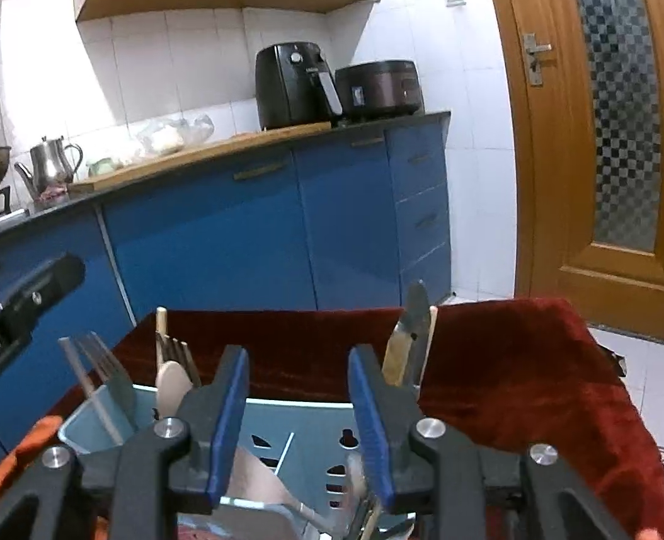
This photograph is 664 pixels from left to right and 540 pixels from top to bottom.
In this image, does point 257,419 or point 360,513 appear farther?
point 257,419

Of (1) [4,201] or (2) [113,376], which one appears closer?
(2) [113,376]

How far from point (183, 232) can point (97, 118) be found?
23.66 inches

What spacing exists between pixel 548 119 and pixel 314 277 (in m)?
0.955

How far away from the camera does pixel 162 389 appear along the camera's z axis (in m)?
0.168

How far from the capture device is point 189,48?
3.614 ft

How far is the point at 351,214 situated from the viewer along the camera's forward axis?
3.546ft

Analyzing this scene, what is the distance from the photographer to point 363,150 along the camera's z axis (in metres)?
1.073

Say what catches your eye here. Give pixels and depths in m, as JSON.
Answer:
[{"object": "glossy pale-blue plastic utensil box", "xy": [295, 445], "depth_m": 0.198}]

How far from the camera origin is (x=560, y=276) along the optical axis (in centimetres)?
126.6

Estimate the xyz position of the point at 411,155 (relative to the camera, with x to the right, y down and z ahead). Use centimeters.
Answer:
(27.2, -38.1, 125.0)

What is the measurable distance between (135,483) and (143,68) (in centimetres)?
130.2

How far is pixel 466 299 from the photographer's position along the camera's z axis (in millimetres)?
1614

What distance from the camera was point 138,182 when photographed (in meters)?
0.614

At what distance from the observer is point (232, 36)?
1207mm

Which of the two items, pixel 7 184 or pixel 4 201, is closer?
pixel 4 201

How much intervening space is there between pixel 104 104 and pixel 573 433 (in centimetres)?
128.9

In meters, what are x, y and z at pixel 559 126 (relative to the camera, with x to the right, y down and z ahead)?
(0.783, -0.469, 1.081)
